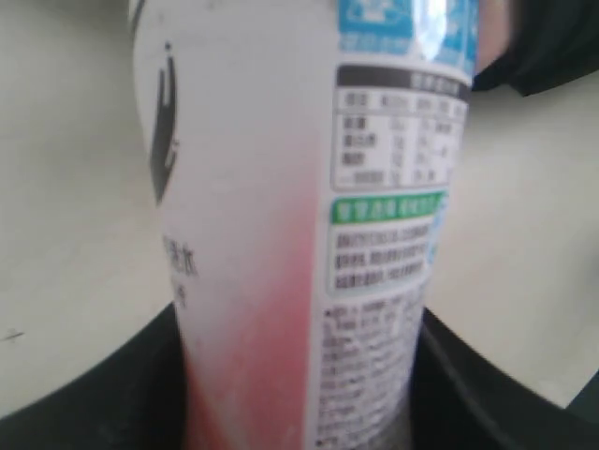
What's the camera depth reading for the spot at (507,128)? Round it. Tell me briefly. Approximately 0.43 metres.
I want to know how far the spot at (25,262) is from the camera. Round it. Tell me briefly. The camera is 0.26 metres from the spot at (25,262).
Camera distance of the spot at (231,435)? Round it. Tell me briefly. Around 0.08 metres.
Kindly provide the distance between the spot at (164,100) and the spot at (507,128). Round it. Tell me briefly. It's about 0.42 metres.
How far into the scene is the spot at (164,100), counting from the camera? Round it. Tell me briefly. 0.07 metres from the camera.
